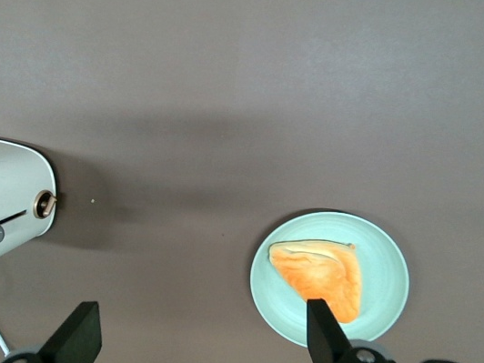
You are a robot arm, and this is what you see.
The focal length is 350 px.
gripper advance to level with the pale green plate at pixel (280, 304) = 31 cm
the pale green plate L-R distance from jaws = Right: 8 cm
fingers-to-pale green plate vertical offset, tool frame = Down: 16 cm
